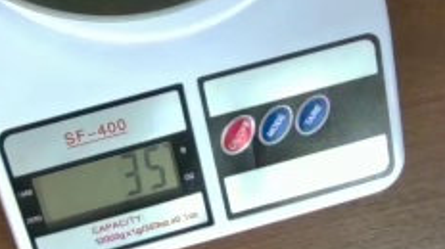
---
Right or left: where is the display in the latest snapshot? left
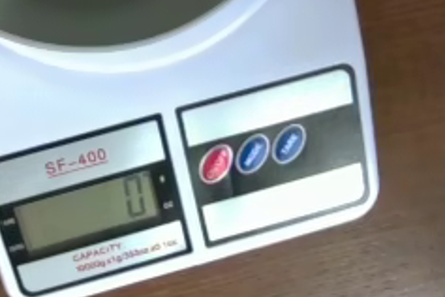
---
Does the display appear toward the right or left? left
